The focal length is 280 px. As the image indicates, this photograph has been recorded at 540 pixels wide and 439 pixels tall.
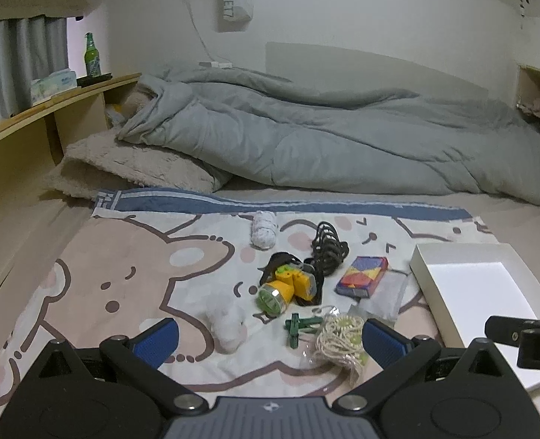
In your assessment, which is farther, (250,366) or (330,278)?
(330,278)

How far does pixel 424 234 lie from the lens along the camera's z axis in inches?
21.58

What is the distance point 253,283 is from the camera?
1.470ft

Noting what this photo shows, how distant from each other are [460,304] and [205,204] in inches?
22.09

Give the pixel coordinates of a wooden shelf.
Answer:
(47, 107)

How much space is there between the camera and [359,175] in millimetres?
722

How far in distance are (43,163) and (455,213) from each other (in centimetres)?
137.3

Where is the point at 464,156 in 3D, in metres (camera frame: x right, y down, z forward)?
(0.632, -0.230, 0.733)

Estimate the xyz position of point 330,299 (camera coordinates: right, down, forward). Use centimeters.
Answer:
(9.7, 12.5, 42.1)

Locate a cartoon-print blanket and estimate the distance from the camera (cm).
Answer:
[121,266], 45.7 cm

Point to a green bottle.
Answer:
(92, 58)

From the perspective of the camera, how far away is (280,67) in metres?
1.075

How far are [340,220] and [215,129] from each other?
1.242 ft

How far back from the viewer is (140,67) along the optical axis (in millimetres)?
1053

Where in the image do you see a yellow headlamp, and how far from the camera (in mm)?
[288,288], 402 mm

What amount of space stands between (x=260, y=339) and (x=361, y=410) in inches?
12.96

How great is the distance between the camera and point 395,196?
0.734 meters

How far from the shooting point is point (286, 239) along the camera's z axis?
0.538m

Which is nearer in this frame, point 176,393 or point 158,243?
point 176,393

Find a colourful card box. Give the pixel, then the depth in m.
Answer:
(362, 276), 0.424 m

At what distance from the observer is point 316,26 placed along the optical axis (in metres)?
0.975

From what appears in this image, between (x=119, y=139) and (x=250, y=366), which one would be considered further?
(x=119, y=139)

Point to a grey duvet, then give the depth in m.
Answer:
[327, 143], 0.749 m
